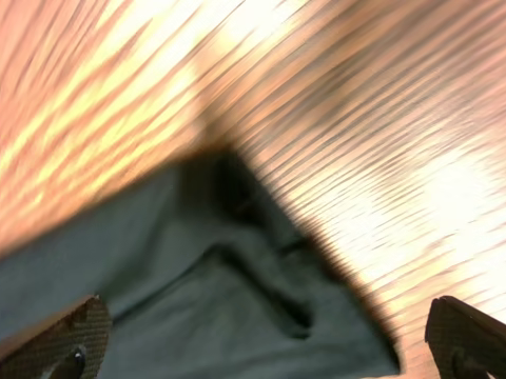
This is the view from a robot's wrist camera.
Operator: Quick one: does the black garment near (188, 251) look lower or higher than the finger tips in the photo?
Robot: higher
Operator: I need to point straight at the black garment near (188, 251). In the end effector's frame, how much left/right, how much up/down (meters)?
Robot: left by 0.044 m, then down by 0.038 m
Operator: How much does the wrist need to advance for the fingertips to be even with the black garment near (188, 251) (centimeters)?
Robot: 8.4 cm
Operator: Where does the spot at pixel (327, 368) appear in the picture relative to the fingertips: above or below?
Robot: below
